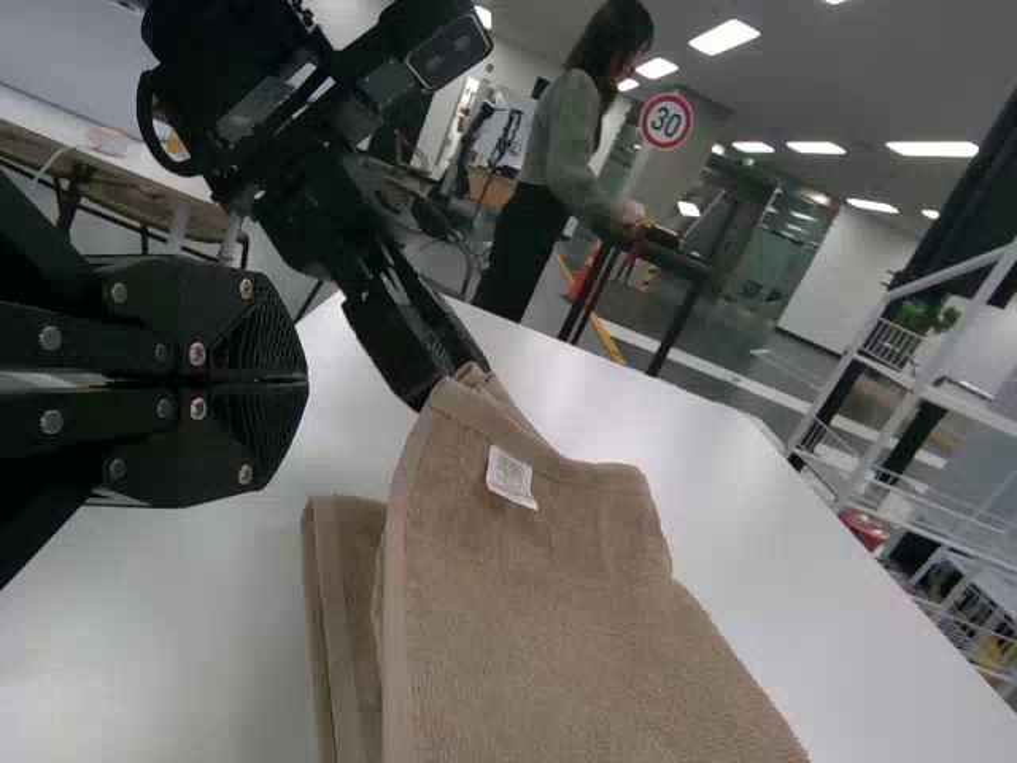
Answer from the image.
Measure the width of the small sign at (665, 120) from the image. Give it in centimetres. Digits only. 43
